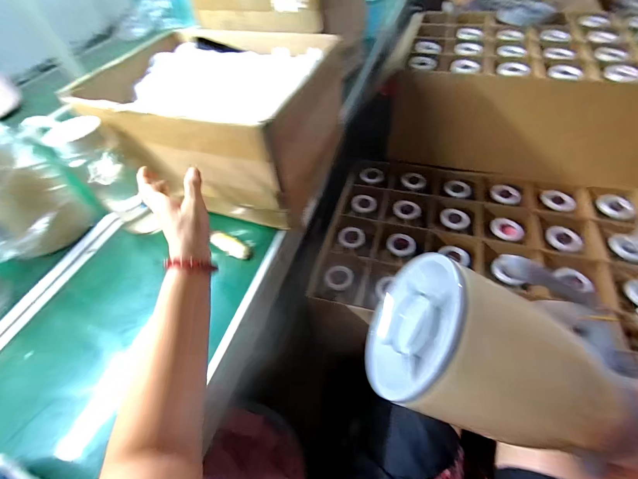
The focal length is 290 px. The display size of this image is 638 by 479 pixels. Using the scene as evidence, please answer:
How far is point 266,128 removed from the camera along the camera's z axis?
1.152ft

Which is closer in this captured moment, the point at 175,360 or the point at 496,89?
the point at 175,360

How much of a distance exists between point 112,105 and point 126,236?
262mm

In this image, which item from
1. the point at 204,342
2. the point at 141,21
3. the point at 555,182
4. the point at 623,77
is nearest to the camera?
the point at 204,342

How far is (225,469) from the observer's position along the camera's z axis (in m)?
0.621

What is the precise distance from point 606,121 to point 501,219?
35.4 cm

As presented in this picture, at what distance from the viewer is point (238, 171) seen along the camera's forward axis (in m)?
0.418

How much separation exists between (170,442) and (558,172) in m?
1.003

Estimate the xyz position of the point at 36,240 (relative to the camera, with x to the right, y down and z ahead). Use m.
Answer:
(-0.475, 0.002, 0.482)

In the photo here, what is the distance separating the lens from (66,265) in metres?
0.492

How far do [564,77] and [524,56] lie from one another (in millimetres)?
129

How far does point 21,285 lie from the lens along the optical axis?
479 mm

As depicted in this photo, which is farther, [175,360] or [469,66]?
[469,66]

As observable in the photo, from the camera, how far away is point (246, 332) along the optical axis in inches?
21.10

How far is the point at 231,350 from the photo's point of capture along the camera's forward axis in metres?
0.506

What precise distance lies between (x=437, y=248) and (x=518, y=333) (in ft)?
1.234

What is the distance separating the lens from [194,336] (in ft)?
1.052

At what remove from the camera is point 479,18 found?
2.952 ft

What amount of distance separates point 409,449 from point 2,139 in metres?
0.768

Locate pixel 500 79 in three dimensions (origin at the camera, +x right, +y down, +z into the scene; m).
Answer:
(0.452, -0.398, 0.712)

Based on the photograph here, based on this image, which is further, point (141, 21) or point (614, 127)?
point (141, 21)

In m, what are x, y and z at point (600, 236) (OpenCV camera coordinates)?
(0.589, -0.006, 0.599)

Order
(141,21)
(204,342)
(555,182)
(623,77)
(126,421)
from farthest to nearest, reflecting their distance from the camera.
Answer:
1. (141,21)
2. (555,182)
3. (623,77)
4. (204,342)
5. (126,421)
